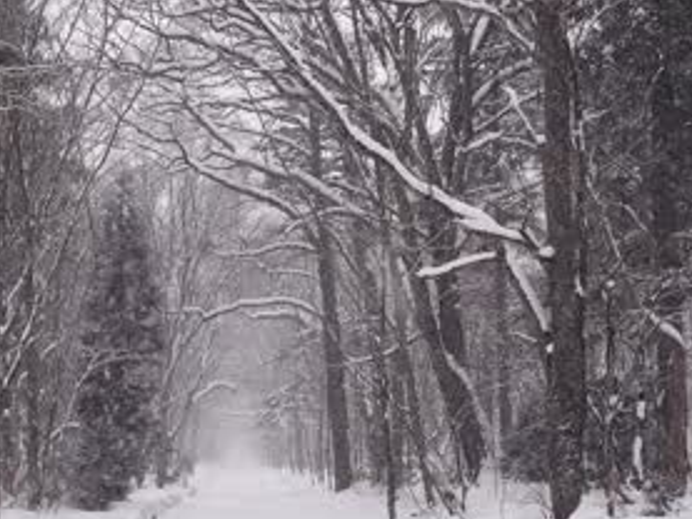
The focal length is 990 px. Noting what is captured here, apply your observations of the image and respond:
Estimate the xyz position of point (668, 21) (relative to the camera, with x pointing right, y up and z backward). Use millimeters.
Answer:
(4038, 3015, -12778)

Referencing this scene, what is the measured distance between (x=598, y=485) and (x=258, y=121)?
34.3 feet

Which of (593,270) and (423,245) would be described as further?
(593,270)

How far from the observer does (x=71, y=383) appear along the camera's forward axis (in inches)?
997

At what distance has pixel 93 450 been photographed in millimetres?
23648

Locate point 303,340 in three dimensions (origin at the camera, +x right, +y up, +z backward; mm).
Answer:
(-1255, -2338, -28444)

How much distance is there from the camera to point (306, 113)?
2174 centimetres

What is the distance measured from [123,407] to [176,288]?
8.24 metres

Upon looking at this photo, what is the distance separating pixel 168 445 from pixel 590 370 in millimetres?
18568

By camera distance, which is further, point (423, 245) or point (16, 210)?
point (16, 210)

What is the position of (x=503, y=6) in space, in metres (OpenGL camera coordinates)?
(2.19, 3.57, -14.02)

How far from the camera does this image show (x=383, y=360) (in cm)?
1599

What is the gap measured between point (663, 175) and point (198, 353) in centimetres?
2563

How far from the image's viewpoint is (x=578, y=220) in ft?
36.1

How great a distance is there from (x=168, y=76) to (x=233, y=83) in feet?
8.79

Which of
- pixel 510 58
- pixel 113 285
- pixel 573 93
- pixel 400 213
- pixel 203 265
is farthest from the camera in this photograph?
pixel 203 265

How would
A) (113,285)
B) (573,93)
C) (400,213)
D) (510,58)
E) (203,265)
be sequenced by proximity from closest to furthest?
1. (573,93)
2. (400,213)
3. (510,58)
4. (113,285)
5. (203,265)

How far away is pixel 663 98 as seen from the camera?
15526mm

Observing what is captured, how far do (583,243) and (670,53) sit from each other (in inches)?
173

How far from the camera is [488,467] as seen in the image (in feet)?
83.9

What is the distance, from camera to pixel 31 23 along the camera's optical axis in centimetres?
1620

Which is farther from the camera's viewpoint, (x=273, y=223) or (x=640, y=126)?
(x=273, y=223)

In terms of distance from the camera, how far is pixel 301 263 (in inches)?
1517
